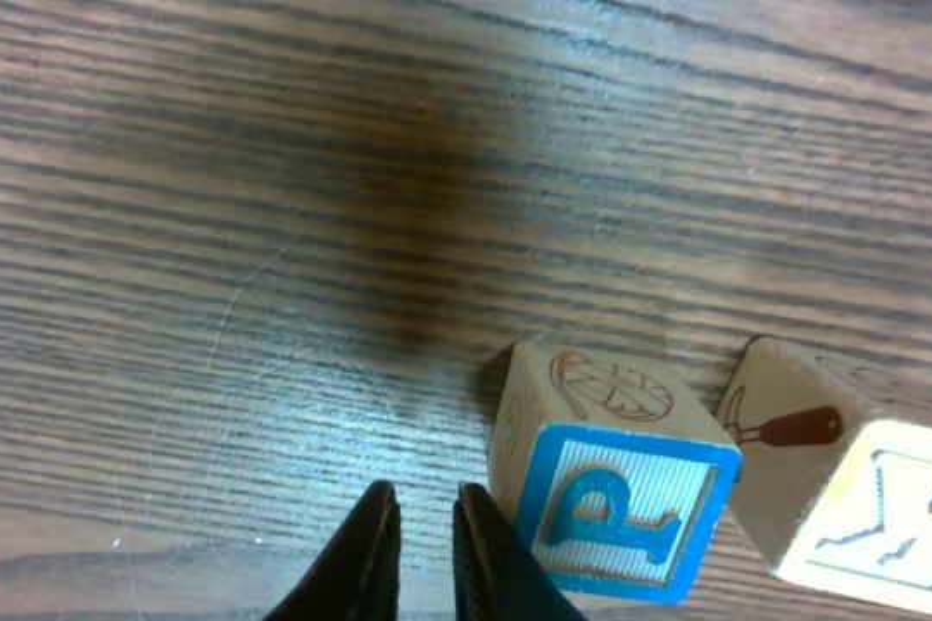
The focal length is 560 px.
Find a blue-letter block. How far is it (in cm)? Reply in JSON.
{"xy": [625, 490], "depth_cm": 7.9}
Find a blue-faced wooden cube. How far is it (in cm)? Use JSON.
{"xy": [613, 456], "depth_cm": 7.8}
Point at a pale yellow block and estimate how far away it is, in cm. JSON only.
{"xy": [855, 497], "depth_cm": 8.0}
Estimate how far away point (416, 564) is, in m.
0.12
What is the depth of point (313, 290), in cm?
10.4
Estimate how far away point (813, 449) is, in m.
0.08
